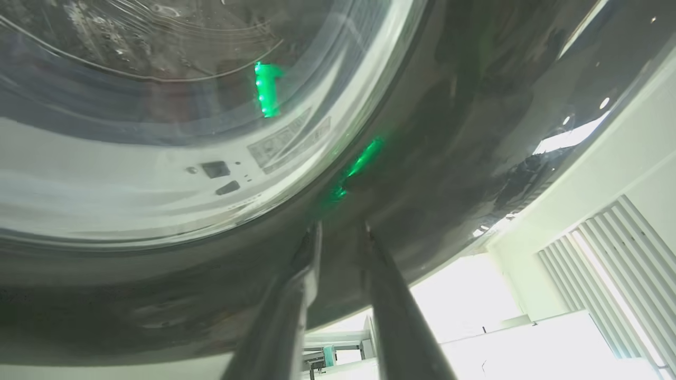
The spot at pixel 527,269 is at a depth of 2.3 meters.
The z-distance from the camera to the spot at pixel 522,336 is 1.3 meters.
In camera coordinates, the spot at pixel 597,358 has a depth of 1.2 meters.
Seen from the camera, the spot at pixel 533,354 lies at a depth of 1.2 meters.
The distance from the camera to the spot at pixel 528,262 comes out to 2.3 meters.
